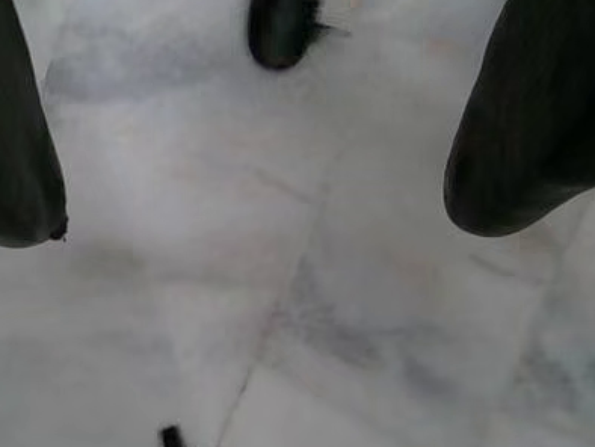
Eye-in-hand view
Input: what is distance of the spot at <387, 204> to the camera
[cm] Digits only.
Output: 65.5
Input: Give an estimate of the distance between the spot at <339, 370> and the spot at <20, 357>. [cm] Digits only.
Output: 34.2
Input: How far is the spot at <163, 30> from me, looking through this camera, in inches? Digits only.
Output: 24.1
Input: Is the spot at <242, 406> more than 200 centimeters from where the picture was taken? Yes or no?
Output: no
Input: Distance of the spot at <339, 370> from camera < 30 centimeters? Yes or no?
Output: no
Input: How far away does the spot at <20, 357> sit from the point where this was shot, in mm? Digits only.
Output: 612
